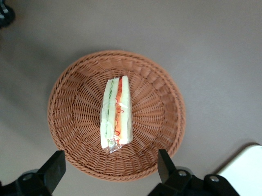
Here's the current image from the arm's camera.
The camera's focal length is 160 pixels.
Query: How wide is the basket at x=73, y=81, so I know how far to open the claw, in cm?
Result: 29.3
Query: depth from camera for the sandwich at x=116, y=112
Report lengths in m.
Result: 0.296
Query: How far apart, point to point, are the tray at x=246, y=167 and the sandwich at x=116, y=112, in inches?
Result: 14.4
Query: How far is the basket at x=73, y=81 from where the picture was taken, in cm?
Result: 34.4
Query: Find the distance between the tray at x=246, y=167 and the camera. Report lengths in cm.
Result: 40.1
